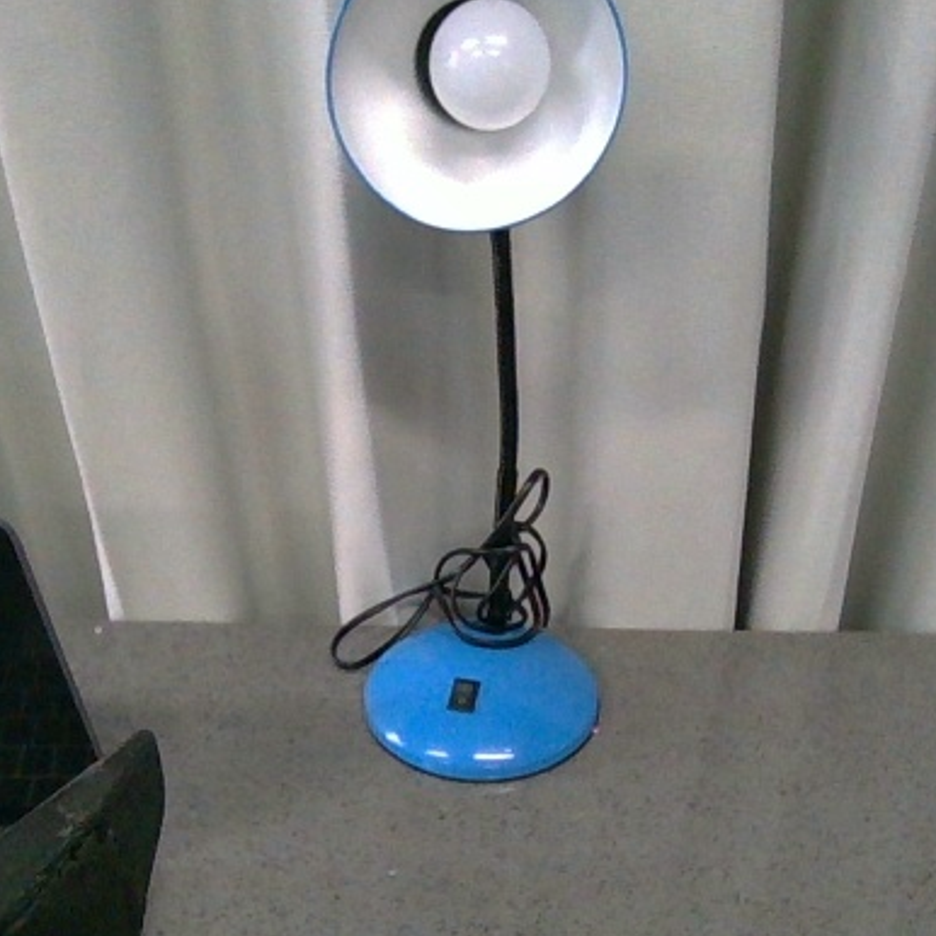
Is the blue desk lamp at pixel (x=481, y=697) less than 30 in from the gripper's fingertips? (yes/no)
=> Yes.
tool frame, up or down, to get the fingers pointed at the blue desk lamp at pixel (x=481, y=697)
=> Down.
